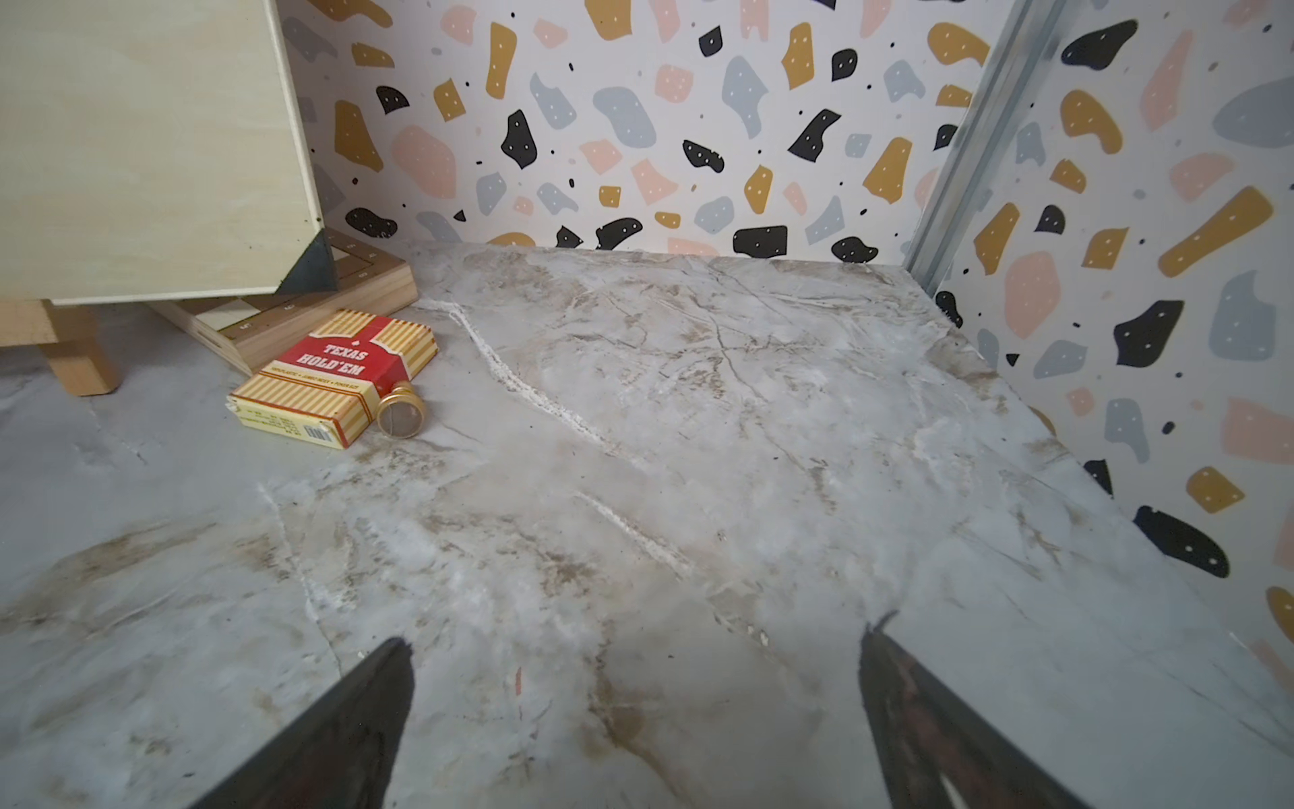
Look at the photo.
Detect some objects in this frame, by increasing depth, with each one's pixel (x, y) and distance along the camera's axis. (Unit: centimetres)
small gold cylinder: [402, 413], 24.5 cm
red yellow card box: [327, 390], 25.0 cm
wooden board: [249, 332], 26.6 cm

